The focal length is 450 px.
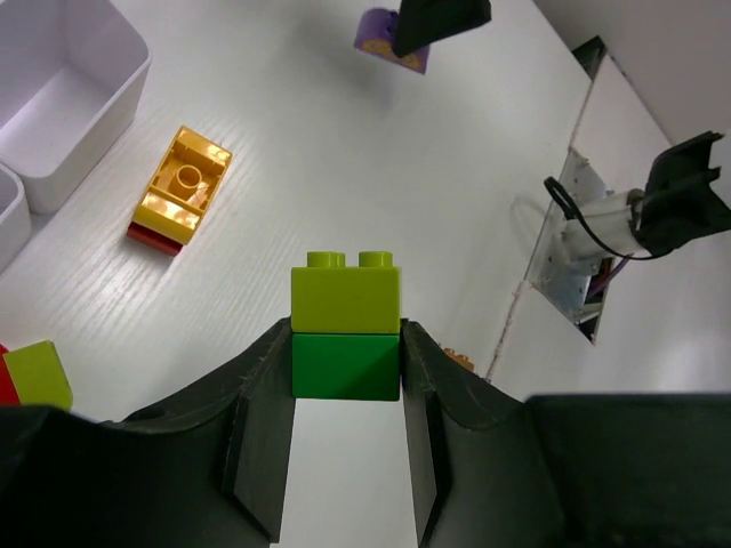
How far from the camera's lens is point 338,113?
374 mm

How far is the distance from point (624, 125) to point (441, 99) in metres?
0.346

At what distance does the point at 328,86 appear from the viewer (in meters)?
0.373

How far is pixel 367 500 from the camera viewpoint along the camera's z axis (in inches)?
13.18

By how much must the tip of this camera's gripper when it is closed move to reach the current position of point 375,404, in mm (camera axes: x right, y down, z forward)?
(11, 84, 203)

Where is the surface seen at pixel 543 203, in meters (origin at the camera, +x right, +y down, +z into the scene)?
(0.197, -0.080, 0.508)

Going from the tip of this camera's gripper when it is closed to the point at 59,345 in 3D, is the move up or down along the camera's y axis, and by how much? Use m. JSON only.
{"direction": "down", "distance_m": 0.021}

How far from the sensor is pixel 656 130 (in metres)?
0.677

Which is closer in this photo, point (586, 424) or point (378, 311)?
point (586, 424)

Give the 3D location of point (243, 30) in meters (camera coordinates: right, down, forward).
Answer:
(-0.096, -0.186, 0.339)

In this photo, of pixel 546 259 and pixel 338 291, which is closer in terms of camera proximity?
pixel 338 291

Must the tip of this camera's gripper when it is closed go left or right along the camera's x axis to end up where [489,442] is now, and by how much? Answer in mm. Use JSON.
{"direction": "right", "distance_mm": 19}

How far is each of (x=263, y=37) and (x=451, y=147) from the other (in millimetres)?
198

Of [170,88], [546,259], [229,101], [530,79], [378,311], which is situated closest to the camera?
[378,311]

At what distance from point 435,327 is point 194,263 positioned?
0.683 feet

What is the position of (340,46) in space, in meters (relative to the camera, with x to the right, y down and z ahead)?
(-0.025, -0.198, 0.386)

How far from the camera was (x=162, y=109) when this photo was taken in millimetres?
298

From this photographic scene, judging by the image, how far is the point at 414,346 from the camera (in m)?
0.114

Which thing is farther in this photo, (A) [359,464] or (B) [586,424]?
(A) [359,464]

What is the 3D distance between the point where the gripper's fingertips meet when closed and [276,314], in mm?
181

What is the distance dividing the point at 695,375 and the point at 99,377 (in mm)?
732

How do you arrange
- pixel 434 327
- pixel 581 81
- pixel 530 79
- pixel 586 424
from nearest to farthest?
pixel 586 424 < pixel 434 327 < pixel 530 79 < pixel 581 81

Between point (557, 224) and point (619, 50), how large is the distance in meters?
0.310

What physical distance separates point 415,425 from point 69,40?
0.936ft

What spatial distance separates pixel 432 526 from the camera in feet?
0.265

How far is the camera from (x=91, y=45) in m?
0.246

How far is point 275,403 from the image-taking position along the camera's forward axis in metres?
0.109
